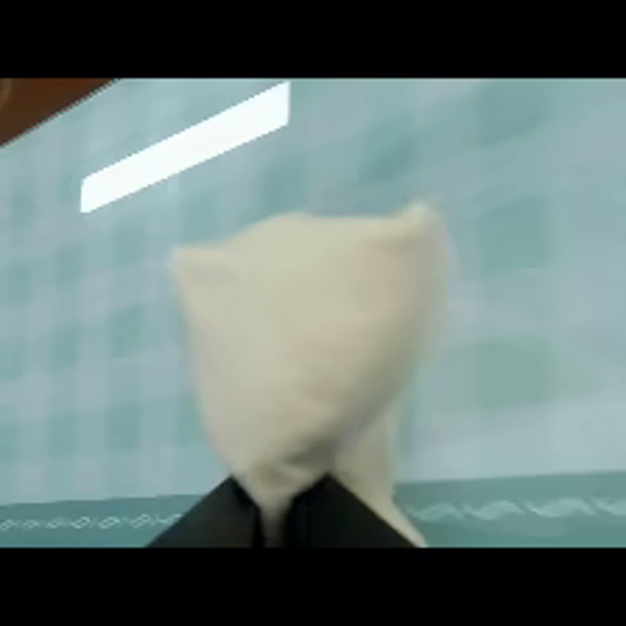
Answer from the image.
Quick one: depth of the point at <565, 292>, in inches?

~13.6 in

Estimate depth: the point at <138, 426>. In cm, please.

~51.0 cm

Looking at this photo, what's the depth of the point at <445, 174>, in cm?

~39.0 cm

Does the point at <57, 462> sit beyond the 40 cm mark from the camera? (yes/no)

yes

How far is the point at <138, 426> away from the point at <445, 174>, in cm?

~29.6 cm

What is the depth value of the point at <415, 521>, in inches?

~15.2 in

